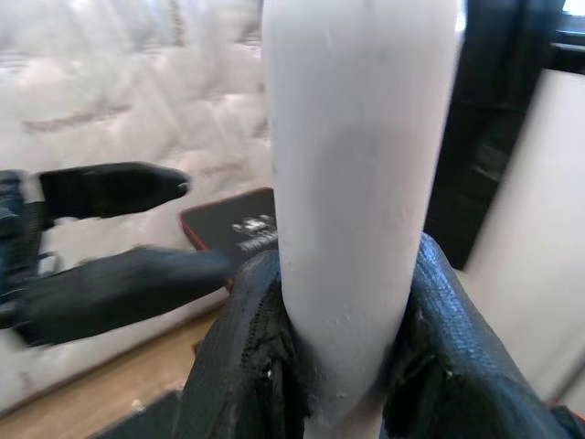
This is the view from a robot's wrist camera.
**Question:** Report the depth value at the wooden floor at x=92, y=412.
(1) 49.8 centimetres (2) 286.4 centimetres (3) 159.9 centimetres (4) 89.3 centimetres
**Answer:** 4

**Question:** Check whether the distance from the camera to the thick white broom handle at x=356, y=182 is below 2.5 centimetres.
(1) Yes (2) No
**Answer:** 2

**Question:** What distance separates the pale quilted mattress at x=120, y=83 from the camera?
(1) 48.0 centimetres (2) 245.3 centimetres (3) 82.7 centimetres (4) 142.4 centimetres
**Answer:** 3

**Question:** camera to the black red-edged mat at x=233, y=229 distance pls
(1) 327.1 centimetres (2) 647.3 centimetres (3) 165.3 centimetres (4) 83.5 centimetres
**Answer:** 4

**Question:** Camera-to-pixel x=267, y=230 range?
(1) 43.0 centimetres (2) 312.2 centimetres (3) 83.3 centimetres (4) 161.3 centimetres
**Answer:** 3

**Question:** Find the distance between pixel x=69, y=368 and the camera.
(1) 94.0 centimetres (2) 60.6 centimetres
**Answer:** 1

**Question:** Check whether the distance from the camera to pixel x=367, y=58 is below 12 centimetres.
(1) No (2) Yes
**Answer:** 2

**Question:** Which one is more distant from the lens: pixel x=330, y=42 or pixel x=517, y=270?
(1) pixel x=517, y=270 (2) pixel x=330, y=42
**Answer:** 1

